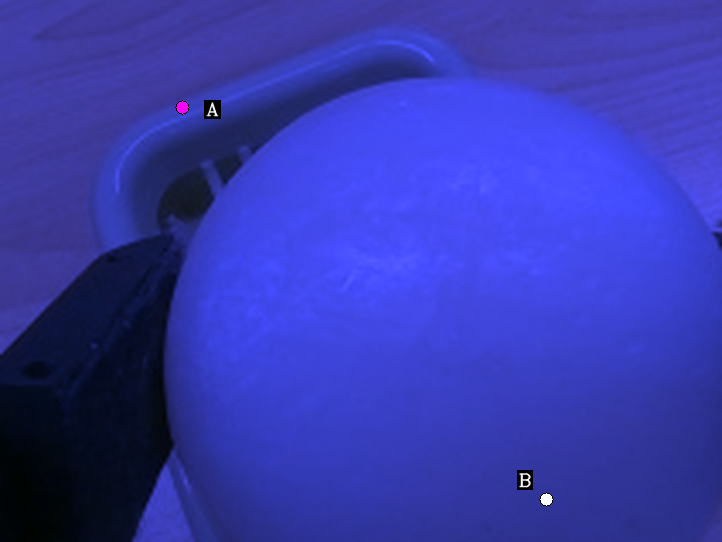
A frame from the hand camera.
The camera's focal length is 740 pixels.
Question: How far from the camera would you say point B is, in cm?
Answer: 7.1 cm

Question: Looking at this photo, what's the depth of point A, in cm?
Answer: 15.4 cm

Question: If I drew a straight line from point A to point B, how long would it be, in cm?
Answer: 11.4 cm

